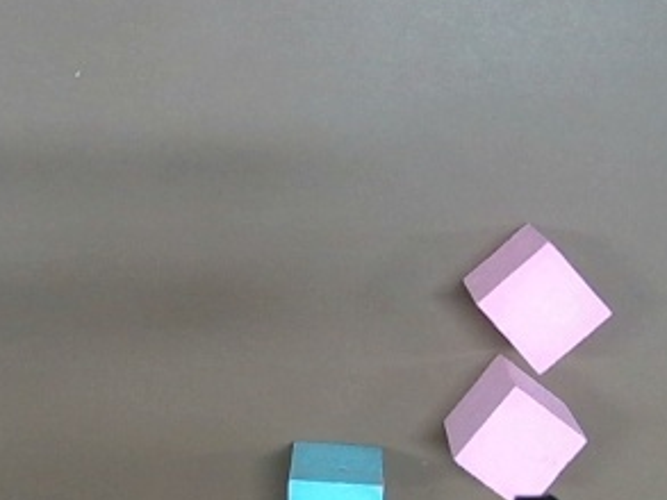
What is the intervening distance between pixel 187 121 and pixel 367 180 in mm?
126

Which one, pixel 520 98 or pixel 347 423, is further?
pixel 347 423

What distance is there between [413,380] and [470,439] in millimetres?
66

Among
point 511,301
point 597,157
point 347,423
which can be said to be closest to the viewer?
point 511,301

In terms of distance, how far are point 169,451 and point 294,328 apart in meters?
0.127

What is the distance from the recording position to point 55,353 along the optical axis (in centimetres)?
61.4

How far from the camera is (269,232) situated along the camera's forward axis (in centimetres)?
59.5

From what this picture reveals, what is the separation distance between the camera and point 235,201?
1.937 feet

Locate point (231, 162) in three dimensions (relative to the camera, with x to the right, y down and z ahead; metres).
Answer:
(-0.068, -0.059, 0.585)

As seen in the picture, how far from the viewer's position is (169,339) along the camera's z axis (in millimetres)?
611

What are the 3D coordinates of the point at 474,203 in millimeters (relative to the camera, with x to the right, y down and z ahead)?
(94, -32, 590)

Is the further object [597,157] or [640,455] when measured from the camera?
[640,455]

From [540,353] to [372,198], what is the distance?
0.146 metres

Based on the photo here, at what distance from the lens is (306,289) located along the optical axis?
0.603 meters

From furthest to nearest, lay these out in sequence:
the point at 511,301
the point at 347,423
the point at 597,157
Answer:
the point at 347,423
the point at 597,157
the point at 511,301

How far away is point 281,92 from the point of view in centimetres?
57.5

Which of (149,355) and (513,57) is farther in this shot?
(149,355)

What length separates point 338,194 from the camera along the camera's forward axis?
0.589 metres

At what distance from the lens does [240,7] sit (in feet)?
1.847

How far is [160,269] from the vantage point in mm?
601

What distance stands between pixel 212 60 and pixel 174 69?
1.04 inches

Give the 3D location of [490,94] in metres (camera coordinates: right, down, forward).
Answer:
(0.103, -0.103, 0.574)

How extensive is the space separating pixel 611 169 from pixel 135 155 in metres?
0.316
